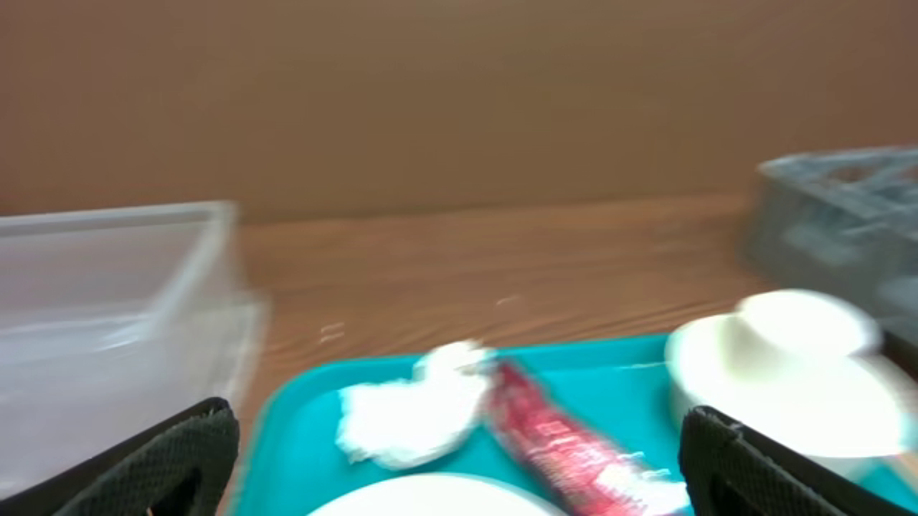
For someone standing in front of the camera and facing it, is the red snack wrapper at [597, 478] to their left or right? -> Left.
Which border of the frame, right or left, lies nearest the red snack wrapper at [597, 478]? -> Right.
